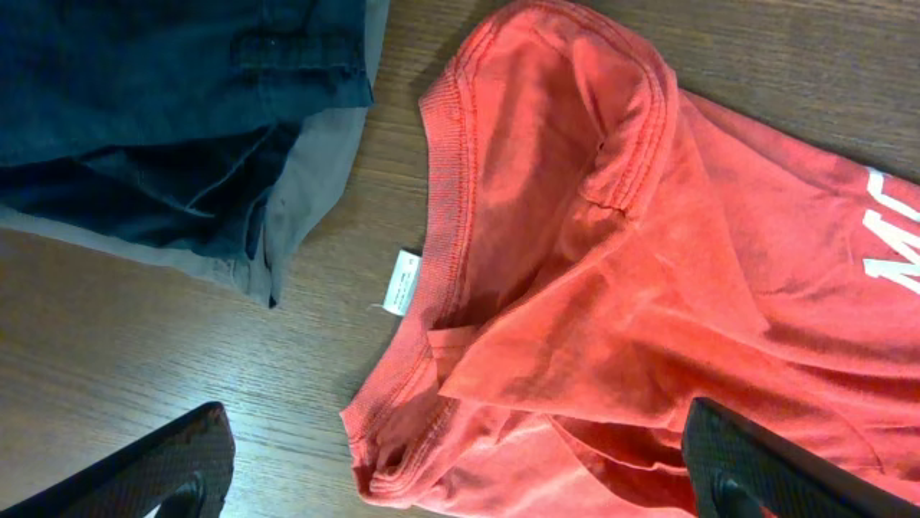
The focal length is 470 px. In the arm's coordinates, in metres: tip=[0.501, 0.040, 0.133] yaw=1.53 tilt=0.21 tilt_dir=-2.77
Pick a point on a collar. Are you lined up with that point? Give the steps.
Collar: pixel (546, 216)
Spot straight below the gripper: (484, 256)
Error right in the image ≈ 0.029 m
Error up in the image ≈ 0.020 m
Image right, in the arm's axes = (cos(yaw), sin(yaw)) = (cos(1.53), sin(1.53)) = (0.041, 0.999)
Image up, in the arm's axes = (-sin(yaw), cos(yaw)) = (-0.999, 0.041)
Move = error right × image right + error up × image up = 0.029 × (0.041, 0.999) + 0.020 × (-0.999, 0.041) = (-0.019, 0.030) m
Goal = tip + move = (0.501, 0.040) + (-0.019, 0.030) = (0.482, 0.070) m
Length of the move = √((-0.019)² + 0.030²) = 0.036 m
Lined up (within 0.02 m)? 0.036 ≥ 0.02, so no
